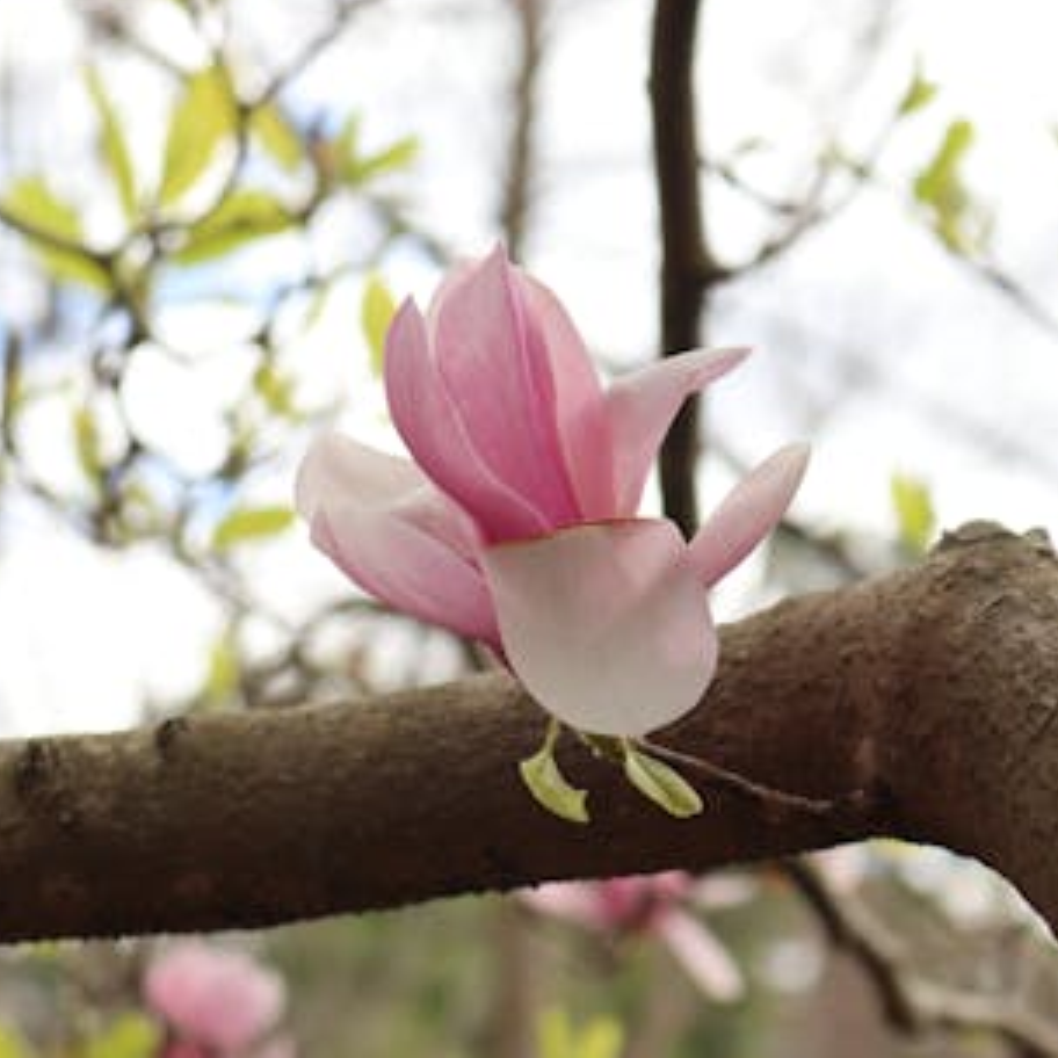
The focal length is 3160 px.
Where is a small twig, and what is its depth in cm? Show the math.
Location: (753, 784)
Endpoints: (635, 743), (861, 809)
Apparent size = sqrt((861 - 635)^2 + (809 - 743)^2) = 235 px
Actual size: about 4.6 cm
Distance from the camera = focal length * actual size / apparent size = 3160 * 4.6 / 235 = 61.9 cm
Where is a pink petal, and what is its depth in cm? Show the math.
Location: (502, 381)
Endpoints: (464, 266), (551, 523)
Apparent size = sqrt((551 - 464)^2 + (523 - 266)^2) = 271 px
Actual size: about 4.9 cm
Distance from the camera = focal length * actual size / apparent size = 3160 * 4.9 / 271 = 57.1 cm
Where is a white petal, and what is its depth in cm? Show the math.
Location: (607, 624)
Endpoints: (488, 548), (701, 694)
Apparent size = sqrt((701 - 488)^2 + (694 - 548)^2) = 258 px
Actual size: about 4.6 cm
Distance from the camera = focal length * actual size / apparent size = 3160 * 4.6 / 258 = 56.3 cm
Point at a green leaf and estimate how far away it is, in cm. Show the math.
Location: (113, 144)
Endpoints: (92, 67), (133, 217)
Apparent size = sqrt((133 - 92)^2 + (217 - 67)^2) = 156 px
Actual size: about 5.3 cm
Distance from the camera = focal length * actual size / apparent size = 3160 * 5.3 / 156 = 107.4 cm
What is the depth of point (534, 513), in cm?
56.9
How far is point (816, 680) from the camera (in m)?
0.632
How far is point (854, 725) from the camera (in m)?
0.624
